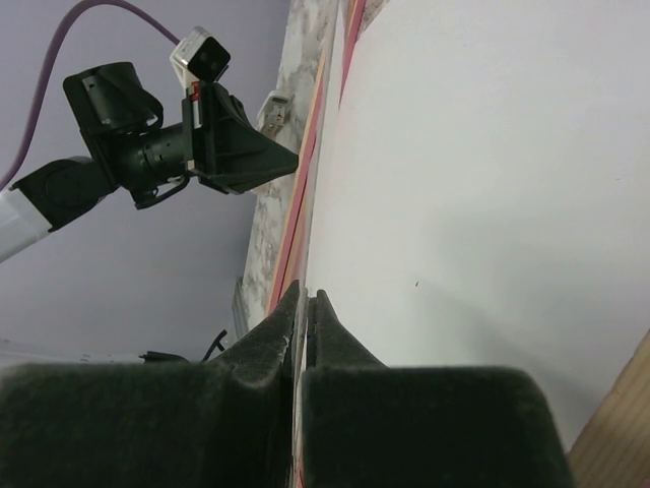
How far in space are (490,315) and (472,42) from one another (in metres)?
0.126

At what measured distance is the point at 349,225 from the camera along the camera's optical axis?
0.968ft

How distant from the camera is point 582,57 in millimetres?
129

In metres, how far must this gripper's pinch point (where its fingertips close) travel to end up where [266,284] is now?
0.398

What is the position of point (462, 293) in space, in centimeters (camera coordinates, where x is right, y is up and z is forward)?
(5.8, -2.0, 17.1)

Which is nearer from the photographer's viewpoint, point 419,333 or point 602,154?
point 602,154

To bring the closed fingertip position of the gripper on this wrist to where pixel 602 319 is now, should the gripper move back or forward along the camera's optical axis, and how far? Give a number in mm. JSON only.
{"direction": "back", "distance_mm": 36}

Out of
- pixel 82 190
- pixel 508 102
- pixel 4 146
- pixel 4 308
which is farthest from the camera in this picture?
pixel 4 308

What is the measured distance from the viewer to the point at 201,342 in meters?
0.831

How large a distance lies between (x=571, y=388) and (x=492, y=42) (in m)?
0.142

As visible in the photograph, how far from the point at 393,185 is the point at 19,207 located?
368mm

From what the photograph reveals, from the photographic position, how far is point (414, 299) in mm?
205

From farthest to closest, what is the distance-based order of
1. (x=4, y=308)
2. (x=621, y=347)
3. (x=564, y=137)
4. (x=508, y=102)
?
(x=4, y=308), (x=508, y=102), (x=564, y=137), (x=621, y=347)

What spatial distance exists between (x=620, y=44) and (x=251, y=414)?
145mm

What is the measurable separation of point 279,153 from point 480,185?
0.251m

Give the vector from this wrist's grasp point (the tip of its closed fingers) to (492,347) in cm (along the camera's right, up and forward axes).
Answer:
(6.9, -1.9, 0.3)

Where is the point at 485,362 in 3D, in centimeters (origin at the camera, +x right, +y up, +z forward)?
(6.1, -4.5, 15.4)

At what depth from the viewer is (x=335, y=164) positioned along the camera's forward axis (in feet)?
1.112

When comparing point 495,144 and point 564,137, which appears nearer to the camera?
point 564,137

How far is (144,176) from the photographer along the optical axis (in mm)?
415

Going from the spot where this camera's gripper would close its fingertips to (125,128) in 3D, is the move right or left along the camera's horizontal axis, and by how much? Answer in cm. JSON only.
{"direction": "left", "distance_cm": 20.0}

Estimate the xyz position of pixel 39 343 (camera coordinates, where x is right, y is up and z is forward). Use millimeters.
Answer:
(-547, -182, 744)

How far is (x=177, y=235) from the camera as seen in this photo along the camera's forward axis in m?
0.731

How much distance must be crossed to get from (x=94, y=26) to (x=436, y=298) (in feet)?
2.161

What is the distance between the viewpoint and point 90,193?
398mm

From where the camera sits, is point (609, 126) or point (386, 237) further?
point (386, 237)

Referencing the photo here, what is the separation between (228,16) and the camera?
0.622 m
